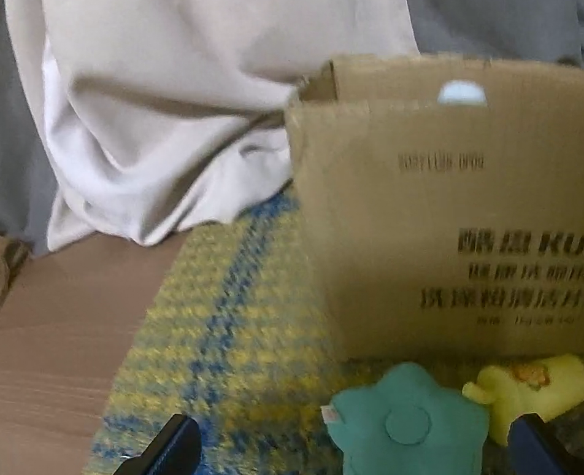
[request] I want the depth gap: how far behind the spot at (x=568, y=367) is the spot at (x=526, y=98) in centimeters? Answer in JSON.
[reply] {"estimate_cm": 8.3}
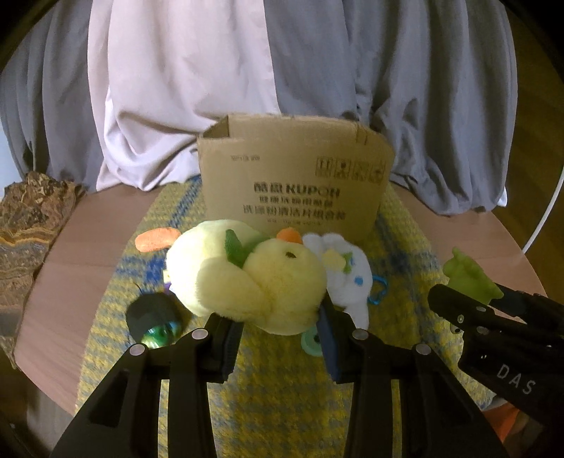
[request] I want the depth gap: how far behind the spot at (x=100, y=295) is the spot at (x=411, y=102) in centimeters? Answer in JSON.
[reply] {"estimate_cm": 12.0}
